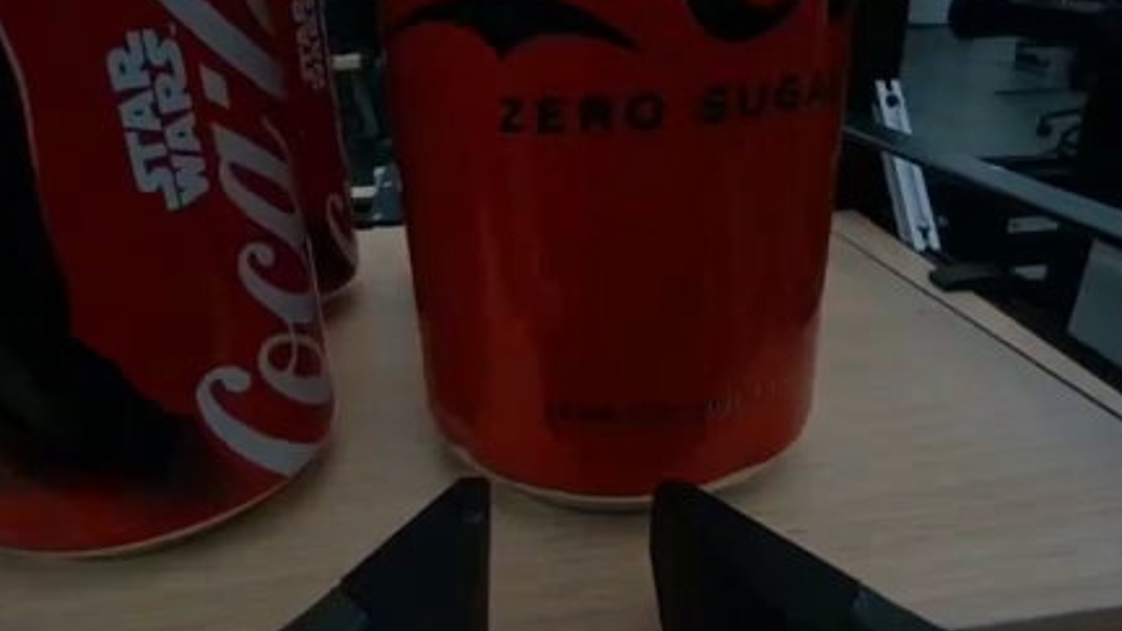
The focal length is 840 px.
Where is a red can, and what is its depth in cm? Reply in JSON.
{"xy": [619, 32], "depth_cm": 9.5}
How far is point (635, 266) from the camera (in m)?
0.108
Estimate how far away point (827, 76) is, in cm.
10.6
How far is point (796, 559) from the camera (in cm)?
8.1
